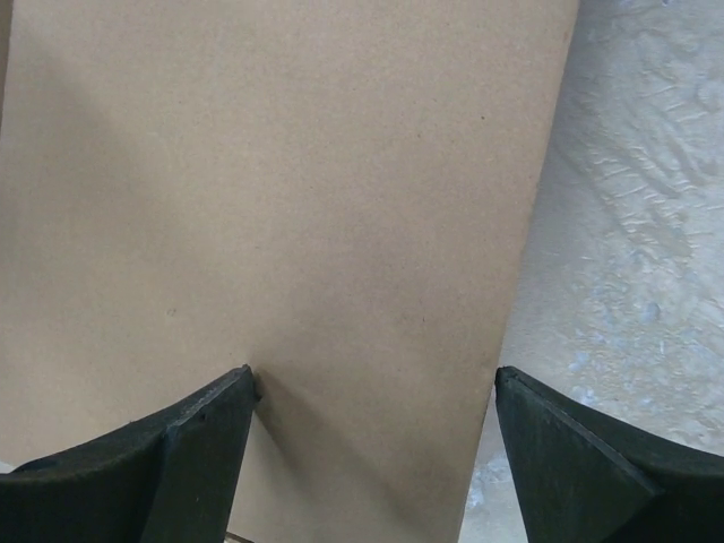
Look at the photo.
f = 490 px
Q1. distance camera the spot at (304, 76)
A1. Depth: 14.9 cm.

Q2. distance camera the spot at (460, 492)
A2. It's roughly 13.5 cm from the lens.

Q3. For this image, determine the depth of the spot at (278, 492).
A3. The spot at (278, 492) sits about 15.2 cm away.

Q4. Tell me if the spot at (11, 37) is nearer to the camera than 40 cm. (Y/N)
A4. Y

Q5. Along the viewing direction, how far away is the spot at (440, 230)?
A5. Estimated at 13.4 cm.

Q6. Give me the depth of the spot at (462, 484).
A6. About 13.5 cm from the camera.

Q7. Looking at this photo, what's the depth of the spot at (367, 55)?
A7. The camera is 13.9 cm from the spot at (367, 55).

